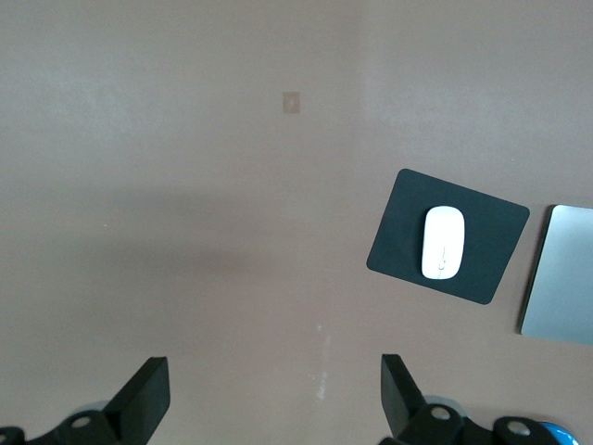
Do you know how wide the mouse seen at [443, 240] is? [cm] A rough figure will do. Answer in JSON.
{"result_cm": 6}

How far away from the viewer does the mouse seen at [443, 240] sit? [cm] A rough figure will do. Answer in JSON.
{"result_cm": 52}

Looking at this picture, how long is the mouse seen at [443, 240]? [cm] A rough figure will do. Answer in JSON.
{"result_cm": 11}

